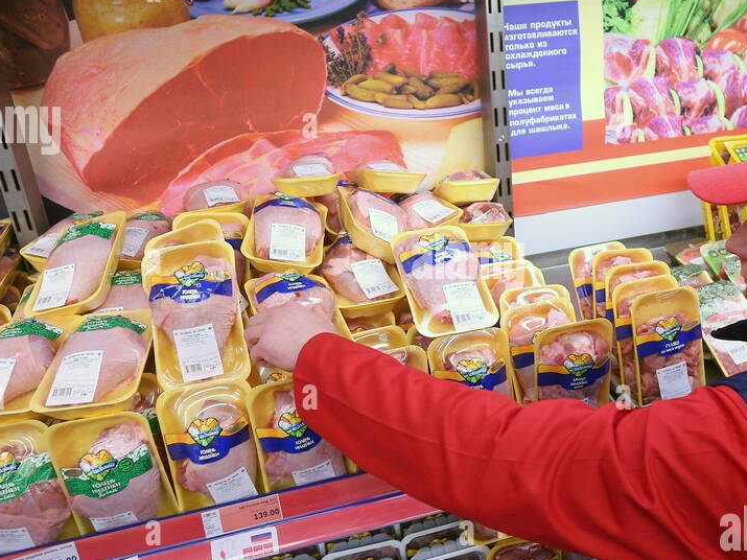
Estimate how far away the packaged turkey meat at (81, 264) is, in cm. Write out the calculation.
Opposite edges: (124, 214), (27, 314)
True size ≈ 31.6 cm
Size in the image = sqrt((124 - 27)^2 + (314 - 214)^2) = 139 px
Focal length ≈ 670 px
Distance = focal length * true size / size in the image = 670 * 31.6 / 139 = 152.3 cm
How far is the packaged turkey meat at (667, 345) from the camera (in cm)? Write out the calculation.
Opposite edges: (664, 290), (671, 399)
True size ≈ 26.4 cm
Size in the image = sqrt((671 - 664)^2 + (399 - 290)^2) = 109 px
Distance = focal length * true size / size in the image = 670 * 26.4 / 109 = 162.3 cm
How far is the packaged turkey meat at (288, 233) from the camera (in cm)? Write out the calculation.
Opposite edges: (242, 240), (325, 240)
True size ≈ 19.8 cm
Size in the image = 325 - 242 = 83 px
Distance = focal length * true size / size in the image = 670 * 19.8 / 83 = 159.8 cm
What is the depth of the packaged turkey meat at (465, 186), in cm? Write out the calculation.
Opposite edges: (434, 194), (499, 181)
True size ≈ 19.6 cm
Size in the image = sqrt((499 - 434)^2 + (194 - 181)^2) = 66 px
Distance = focal length * true size / size in the image = 670 * 19.6 / 66 = 199.0 cm
